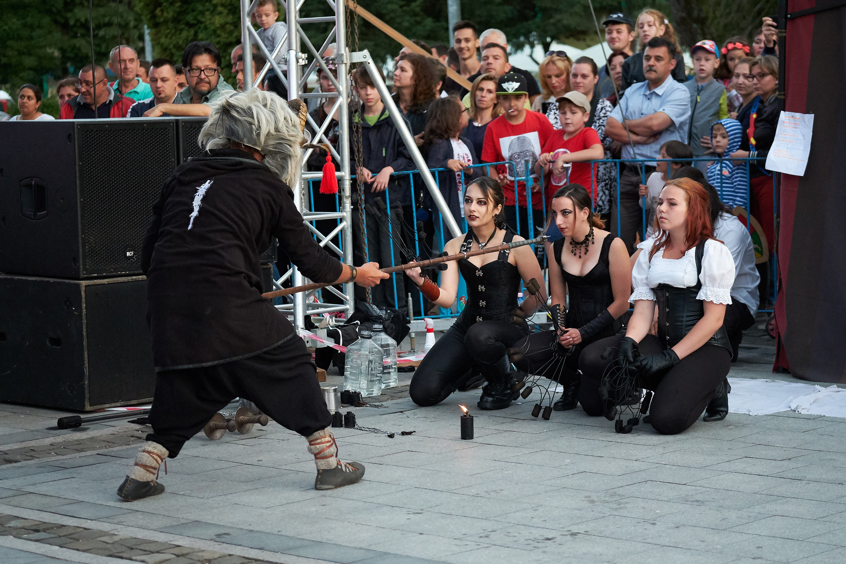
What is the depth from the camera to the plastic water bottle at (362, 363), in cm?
853.9
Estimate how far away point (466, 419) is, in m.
7.280
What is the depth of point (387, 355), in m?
8.638
